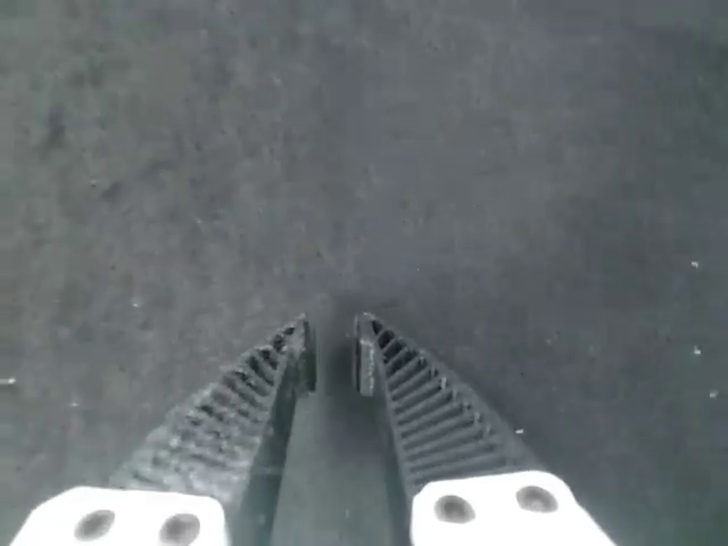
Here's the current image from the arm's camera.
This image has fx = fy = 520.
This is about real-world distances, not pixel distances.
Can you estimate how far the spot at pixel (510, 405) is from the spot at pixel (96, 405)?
Looks like 4.1 inches.
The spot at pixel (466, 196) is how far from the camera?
About 5.1 inches.
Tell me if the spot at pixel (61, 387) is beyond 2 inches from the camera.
yes
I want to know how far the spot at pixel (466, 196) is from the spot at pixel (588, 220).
Somewhere around 1.2 inches.
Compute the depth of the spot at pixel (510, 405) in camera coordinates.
Roughly 5.1 inches from the viewpoint.
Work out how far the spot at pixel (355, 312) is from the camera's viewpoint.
The depth is 5.2 inches.
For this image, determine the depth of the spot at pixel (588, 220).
About 5.1 inches from the camera.
